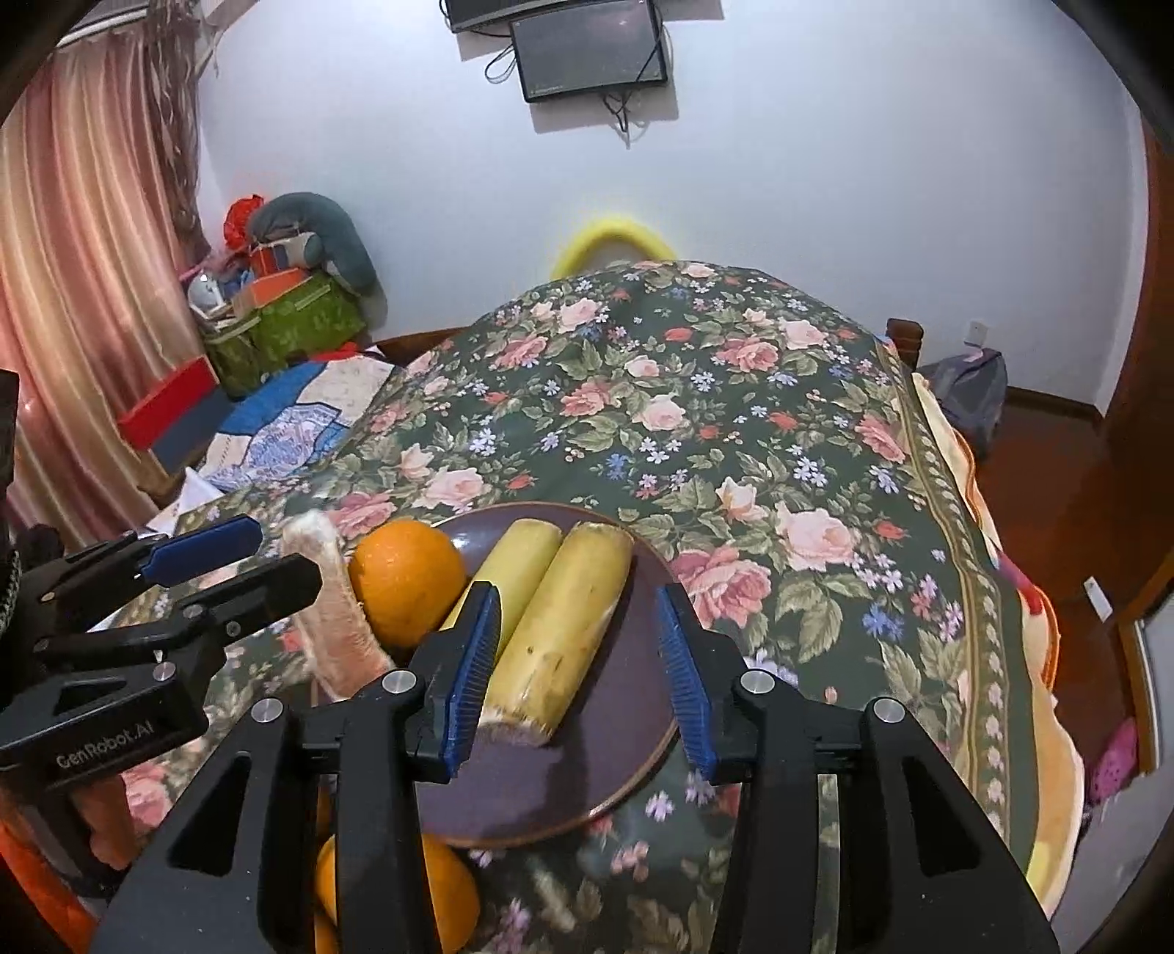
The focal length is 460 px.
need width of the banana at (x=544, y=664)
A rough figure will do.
4 cm
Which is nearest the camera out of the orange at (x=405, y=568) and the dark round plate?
The dark round plate
